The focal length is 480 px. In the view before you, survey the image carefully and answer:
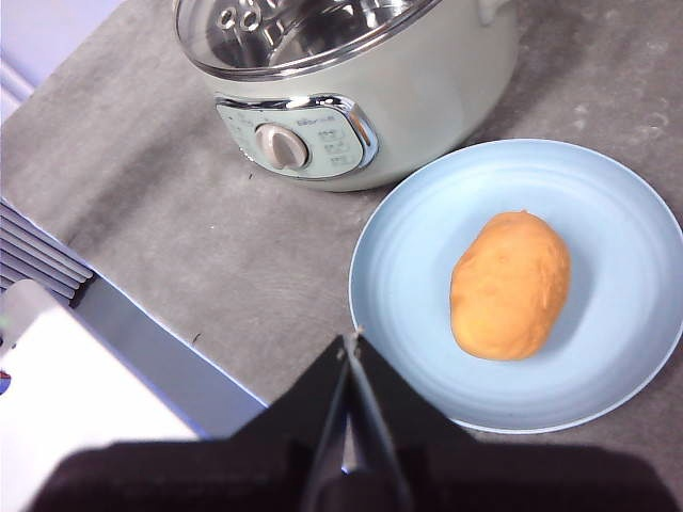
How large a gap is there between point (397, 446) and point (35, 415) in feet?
1.43

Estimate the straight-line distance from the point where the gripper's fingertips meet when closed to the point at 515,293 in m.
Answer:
0.15

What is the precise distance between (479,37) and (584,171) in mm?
112

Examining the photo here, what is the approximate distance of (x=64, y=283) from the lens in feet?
5.25

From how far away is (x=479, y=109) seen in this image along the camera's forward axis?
349 mm

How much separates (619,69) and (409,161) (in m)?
0.18

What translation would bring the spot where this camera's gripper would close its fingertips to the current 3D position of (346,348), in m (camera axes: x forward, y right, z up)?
(-0.014, -0.001, 0.003)

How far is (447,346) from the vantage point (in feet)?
1.02

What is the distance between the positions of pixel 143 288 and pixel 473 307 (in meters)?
0.31

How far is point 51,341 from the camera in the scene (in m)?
0.44

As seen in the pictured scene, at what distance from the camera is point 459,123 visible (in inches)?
13.56

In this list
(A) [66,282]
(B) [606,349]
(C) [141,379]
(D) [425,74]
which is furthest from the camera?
(A) [66,282]

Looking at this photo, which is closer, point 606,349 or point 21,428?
point 606,349

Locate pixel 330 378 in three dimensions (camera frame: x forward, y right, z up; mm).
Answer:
(103, -4, -26)

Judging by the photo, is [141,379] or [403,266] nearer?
[403,266]

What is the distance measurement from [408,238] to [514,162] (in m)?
0.09

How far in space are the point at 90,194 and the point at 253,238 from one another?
0.791ft

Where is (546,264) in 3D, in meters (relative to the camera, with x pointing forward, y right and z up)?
(0.261, 0.106, -0.005)

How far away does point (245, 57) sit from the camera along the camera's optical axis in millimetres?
396

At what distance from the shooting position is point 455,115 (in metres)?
0.34

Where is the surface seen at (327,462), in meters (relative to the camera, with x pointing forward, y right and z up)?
(0.092, -0.004, -0.040)

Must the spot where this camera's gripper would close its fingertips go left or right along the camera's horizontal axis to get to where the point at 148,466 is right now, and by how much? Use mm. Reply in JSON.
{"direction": "left", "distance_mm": 22}

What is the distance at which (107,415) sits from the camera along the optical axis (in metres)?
0.38

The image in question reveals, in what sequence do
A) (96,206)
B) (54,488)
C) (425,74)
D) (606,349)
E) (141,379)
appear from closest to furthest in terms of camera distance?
(54,488) → (606,349) → (425,74) → (141,379) → (96,206)

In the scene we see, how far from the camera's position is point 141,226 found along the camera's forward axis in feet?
1.58

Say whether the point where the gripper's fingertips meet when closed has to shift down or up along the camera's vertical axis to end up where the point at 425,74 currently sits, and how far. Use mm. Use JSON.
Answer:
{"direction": "up", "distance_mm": 139}
